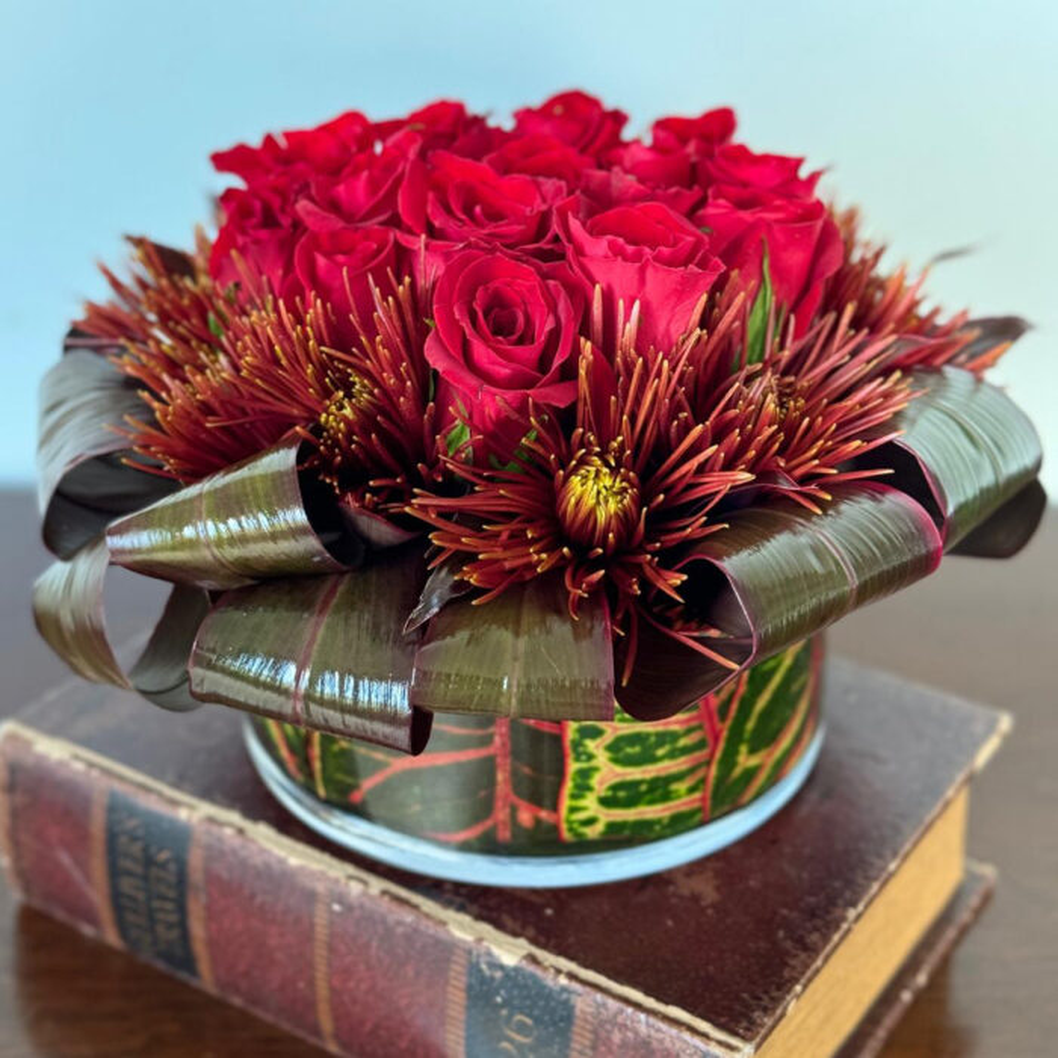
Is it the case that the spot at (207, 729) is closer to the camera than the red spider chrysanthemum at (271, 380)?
no
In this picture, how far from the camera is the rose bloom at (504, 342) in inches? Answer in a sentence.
The range from the camera to the rose bloom at (504, 342) is 23.6 in.
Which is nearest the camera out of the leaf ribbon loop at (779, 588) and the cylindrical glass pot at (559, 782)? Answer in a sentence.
Between the leaf ribbon loop at (779, 588) and the cylindrical glass pot at (559, 782), the lens is nearest to the leaf ribbon loop.
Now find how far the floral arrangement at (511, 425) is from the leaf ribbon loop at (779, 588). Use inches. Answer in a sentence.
The 3D distance between the leaf ribbon loop at (779, 588) and the floral arrangement at (511, 425) comes to 3.7 in.
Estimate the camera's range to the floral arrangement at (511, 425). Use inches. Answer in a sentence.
In camera coordinates, the floral arrangement at (511, 425) has a depth of 23.9 in.
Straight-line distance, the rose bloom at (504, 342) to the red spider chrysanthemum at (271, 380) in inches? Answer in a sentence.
The rose bloom at (504, 342) and the red spider chrysanthemum at (271, 380) sit about 3.1 in from each other.
